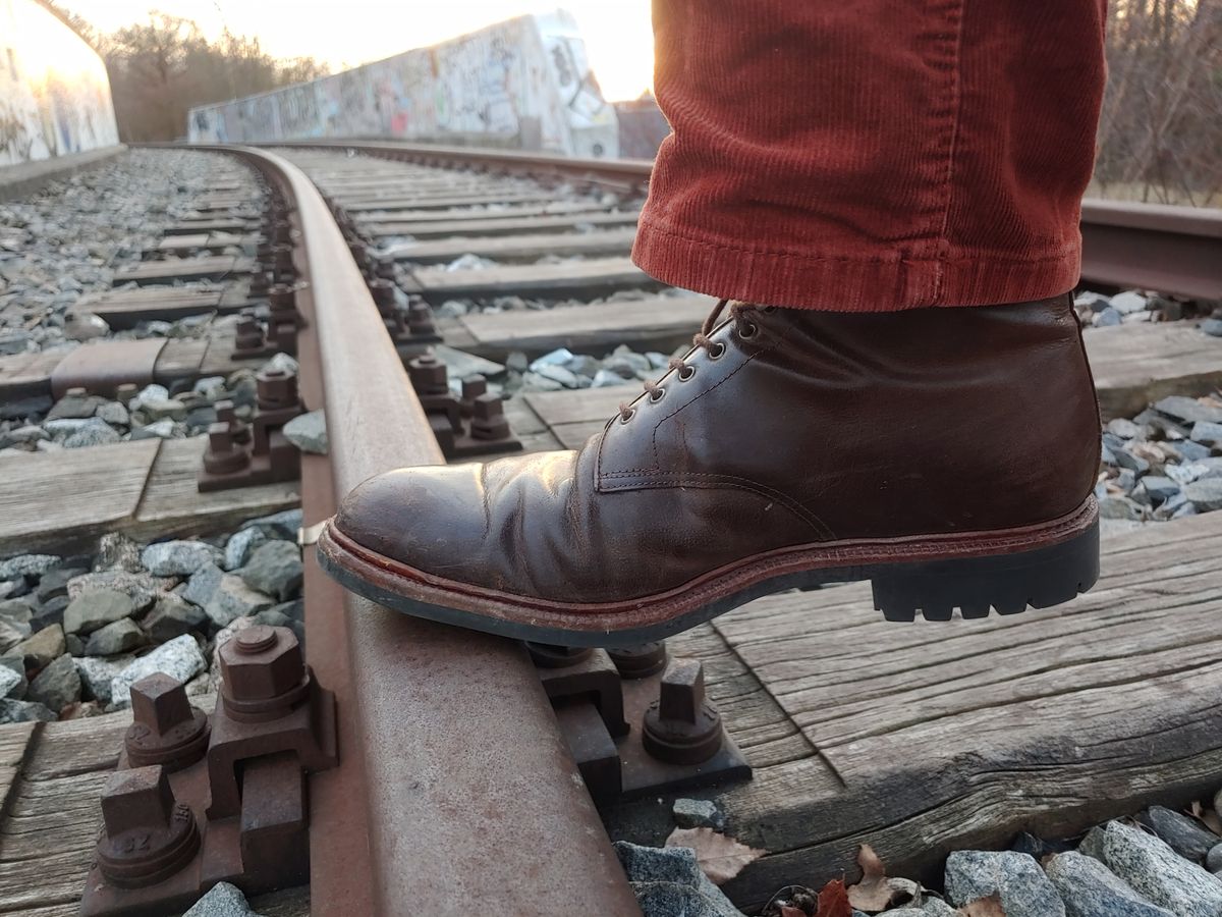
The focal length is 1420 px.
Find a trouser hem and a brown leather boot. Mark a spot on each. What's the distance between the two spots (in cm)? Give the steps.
Trouser hem: pixel (851, 274), depth ≈ 54.5 cm
Brown leather boot: pixel (765, 485), depth ≈ 59.1 cm
Offset across the image ≈ 8.7 cm
Depth offset = 59.1 - 54.5 = 4.6 cm
Straight-line distance = √(offset across the image² + depth offset²) = √(8.7² + 4.6²) = 9.8 cm
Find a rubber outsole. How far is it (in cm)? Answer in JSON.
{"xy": [715, 594], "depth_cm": 59.8}
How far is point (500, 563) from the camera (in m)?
0.589
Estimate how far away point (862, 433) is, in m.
0.584
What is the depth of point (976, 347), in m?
0.574
